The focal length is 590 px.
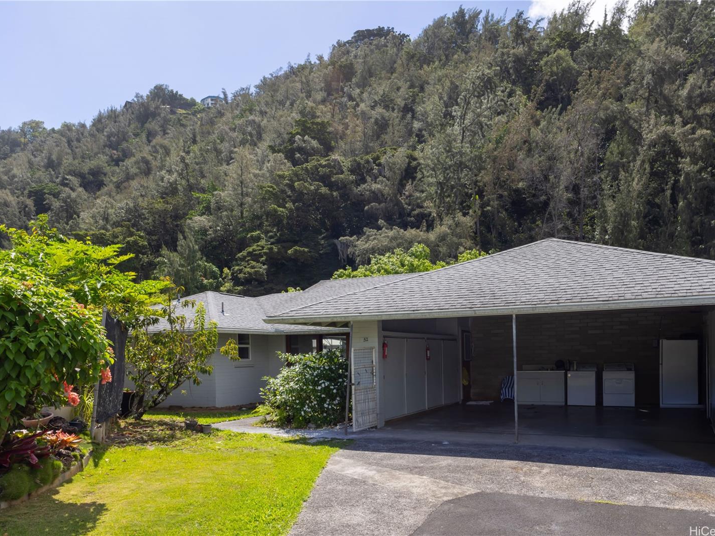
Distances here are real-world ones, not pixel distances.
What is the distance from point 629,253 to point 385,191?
36141mm

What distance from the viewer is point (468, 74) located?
2031 inches

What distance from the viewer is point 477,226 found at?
128ft

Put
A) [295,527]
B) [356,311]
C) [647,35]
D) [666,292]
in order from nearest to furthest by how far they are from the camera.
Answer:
[295,527], [666,292], [356,311], [647,35]

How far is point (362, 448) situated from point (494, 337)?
9.16 m

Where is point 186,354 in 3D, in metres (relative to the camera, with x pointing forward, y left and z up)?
(12.48, 3.59, -1.81)

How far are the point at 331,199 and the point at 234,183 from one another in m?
9.61

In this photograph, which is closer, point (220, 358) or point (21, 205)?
point (220, 358)

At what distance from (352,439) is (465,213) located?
104 ft

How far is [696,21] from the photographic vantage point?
38391 mm

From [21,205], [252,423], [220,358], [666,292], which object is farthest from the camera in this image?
[21,205]

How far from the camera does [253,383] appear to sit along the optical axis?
59.0 ft

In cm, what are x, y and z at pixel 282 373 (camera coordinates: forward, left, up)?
(1333, 168, -236)

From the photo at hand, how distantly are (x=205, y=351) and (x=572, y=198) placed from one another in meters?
29.3

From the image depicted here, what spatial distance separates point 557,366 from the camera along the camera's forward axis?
16.7 m

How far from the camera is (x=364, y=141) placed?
57.6m

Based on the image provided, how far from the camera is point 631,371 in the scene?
1567 centimetres

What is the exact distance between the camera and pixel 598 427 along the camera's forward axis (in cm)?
1205

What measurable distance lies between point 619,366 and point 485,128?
31.6 metres

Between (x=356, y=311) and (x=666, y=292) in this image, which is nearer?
(x=666, y=292)

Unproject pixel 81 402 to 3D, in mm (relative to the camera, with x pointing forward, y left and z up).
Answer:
(9920, 4593, -2233)

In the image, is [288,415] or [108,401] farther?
[288,415]

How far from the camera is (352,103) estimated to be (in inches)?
2712
